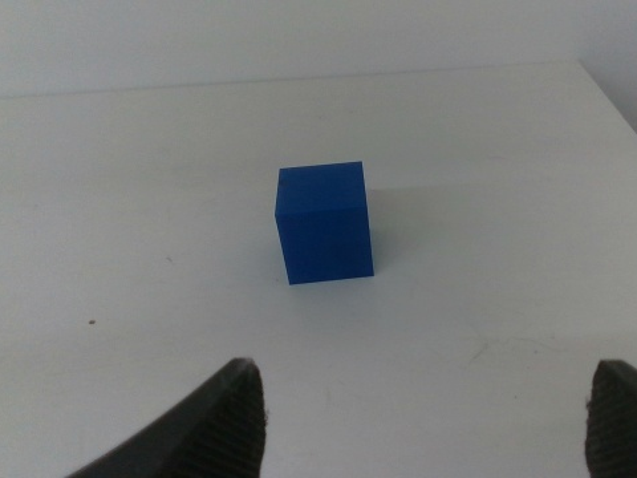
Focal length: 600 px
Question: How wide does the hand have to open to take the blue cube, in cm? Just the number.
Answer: 5.0

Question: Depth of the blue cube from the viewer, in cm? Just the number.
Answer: 32.9

